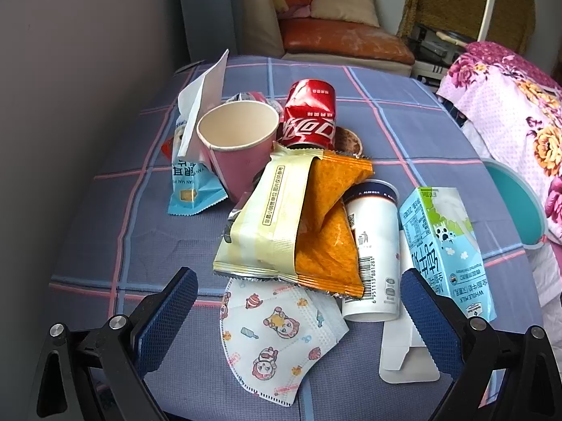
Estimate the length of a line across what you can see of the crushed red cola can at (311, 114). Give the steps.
True size ≈ 5.6 cm
Edges: (284, 112), (335, 116)
Size in the image = √((335 − 284)² + (116 − 112)²) = 51 px
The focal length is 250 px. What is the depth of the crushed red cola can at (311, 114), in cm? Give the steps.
Distance = focal length × true size ÷ size in the image = 250 × 5.6 ÷ 51 = 27.5 cm
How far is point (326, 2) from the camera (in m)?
1.096
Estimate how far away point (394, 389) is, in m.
0.147
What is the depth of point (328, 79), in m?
0.449
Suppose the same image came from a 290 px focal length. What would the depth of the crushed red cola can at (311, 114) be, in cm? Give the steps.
Distance = focal length × true size ÷ size in the image = 290 × 5.6 ÷ 51 = 31.8 cm
